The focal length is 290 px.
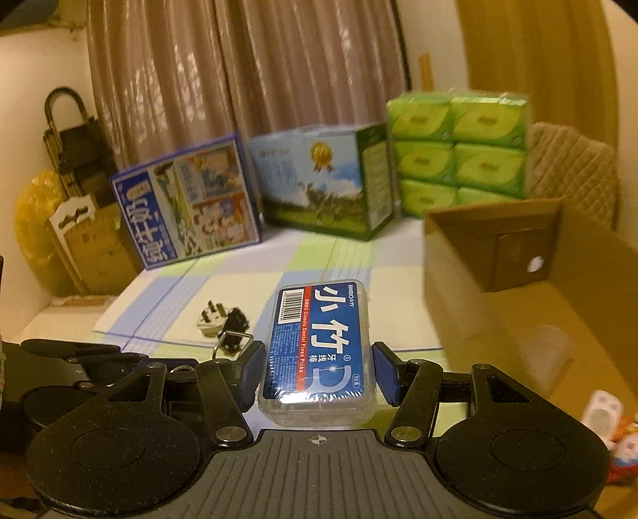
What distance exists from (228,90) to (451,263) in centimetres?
149.1

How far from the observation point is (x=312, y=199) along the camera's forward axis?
55.6 centimetres

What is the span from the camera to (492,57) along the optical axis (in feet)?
1.449

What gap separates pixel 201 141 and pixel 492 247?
1588 millimetres

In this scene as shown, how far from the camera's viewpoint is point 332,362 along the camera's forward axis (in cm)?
12.3

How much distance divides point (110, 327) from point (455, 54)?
37.24 inches

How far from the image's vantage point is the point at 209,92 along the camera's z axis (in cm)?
129.5

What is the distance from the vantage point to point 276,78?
4.081 ft

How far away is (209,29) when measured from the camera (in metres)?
1.067

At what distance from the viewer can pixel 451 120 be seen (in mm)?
419

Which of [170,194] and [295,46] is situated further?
[295,46]

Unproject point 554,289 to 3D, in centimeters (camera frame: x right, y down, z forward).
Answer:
(33.9, 2.0, 32.9)

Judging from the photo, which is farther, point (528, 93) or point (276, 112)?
point (276, 112)

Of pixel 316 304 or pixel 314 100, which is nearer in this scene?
pixel 316 304

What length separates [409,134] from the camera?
493 millimetres

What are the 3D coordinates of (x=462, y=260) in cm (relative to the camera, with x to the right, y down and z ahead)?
(17.8, -1.9, 33.6)

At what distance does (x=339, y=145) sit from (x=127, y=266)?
1.059 m
